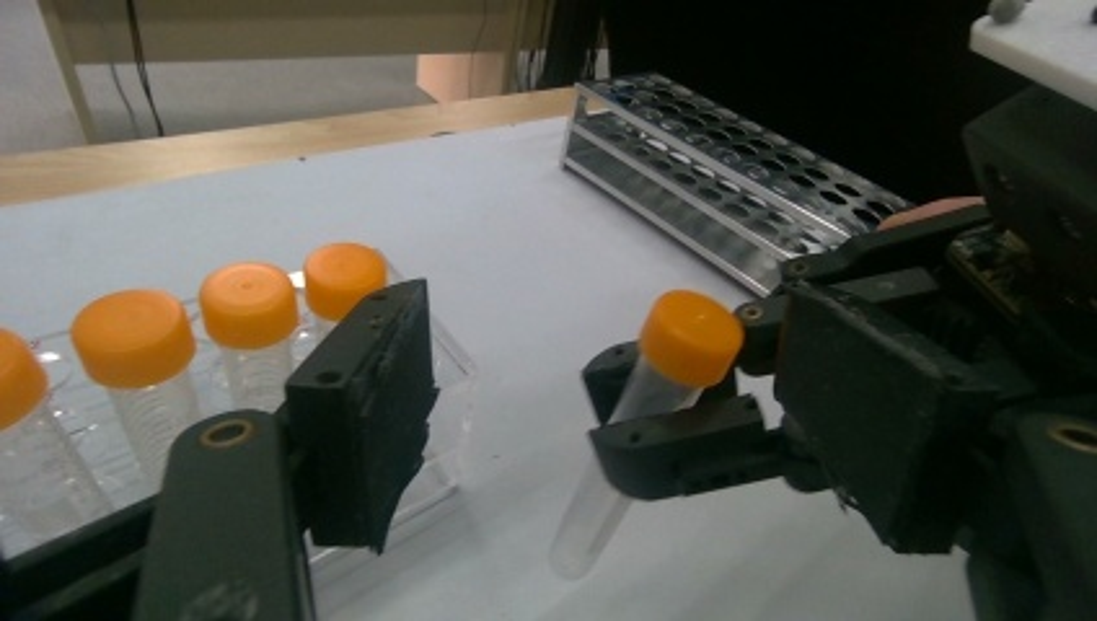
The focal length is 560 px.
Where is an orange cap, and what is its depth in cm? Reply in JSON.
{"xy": [130, 329], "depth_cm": 11.7}
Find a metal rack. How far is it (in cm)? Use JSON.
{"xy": [759, 203], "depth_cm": 37.9}
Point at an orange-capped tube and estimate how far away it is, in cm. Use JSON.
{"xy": [244, 296], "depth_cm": 13.0}
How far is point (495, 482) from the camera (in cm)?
24.4
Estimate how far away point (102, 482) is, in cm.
14.3
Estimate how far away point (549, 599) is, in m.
0.211
